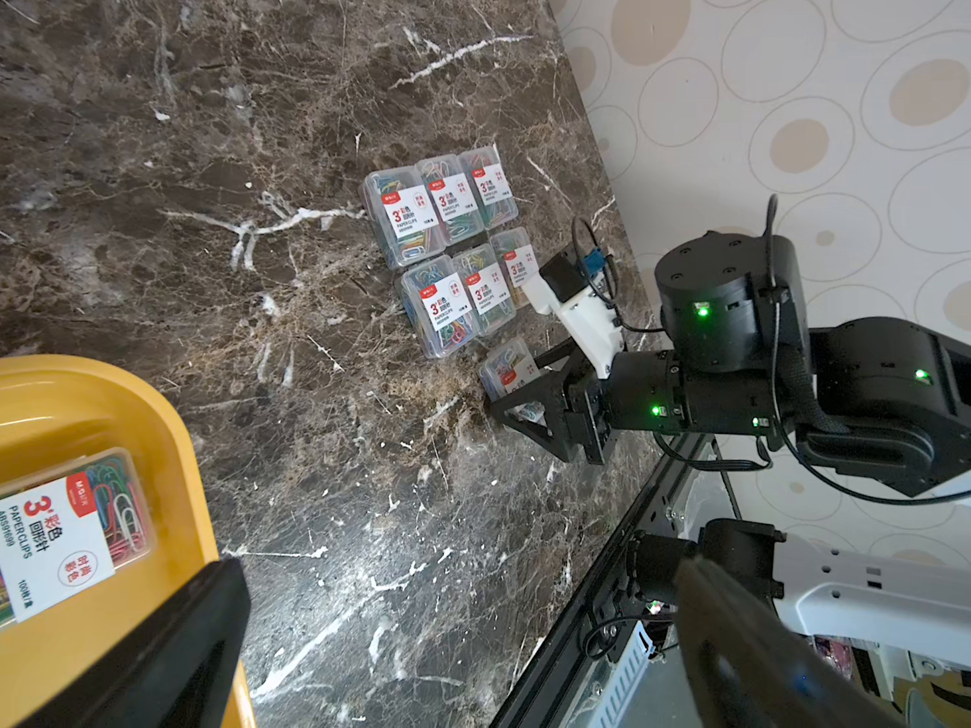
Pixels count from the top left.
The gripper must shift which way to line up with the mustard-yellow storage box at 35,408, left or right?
The answer is left.
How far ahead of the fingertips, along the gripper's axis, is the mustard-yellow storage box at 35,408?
The mustard-yellow storage box at 35,408: 0.105 metres.
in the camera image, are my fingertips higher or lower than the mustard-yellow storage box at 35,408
The fingertips are lower in the camera image.
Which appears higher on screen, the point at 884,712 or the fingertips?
In the photo, the fingertips appear higher than the point at 884,712.
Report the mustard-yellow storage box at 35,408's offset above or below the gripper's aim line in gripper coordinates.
Move 0.034 metres down.
